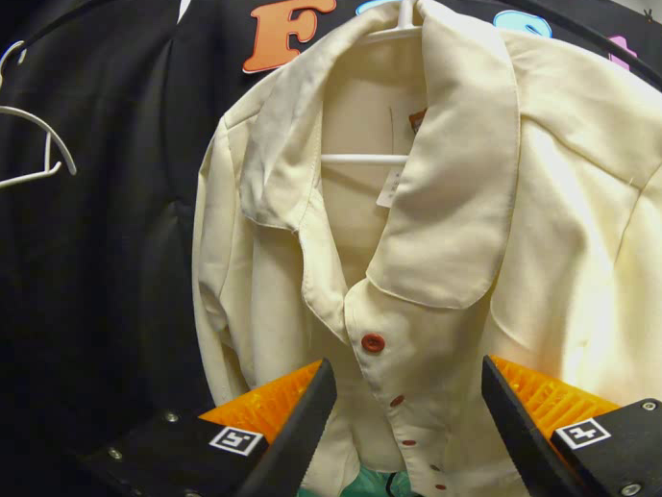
> how far the spot at pixel 186,116 from the cream shirt at 456,255
98.0 cm
> how far the spot at pixel 387,188 from the spot at pixel 281,312
12.1 cm
> how far the spot at pixel 354,73 from the spot at pixel 251,360
27.7 cm
> how far the spot at pixel 501,10 from the spot at pixel 579,395
109.2 cm
> What is the distance between the camera and the cream shirt at 456,255?
14.5 cm
> Distance from camera to the spot at pixel 354,73: does it exceed 30 cm? Return a boolean.
false
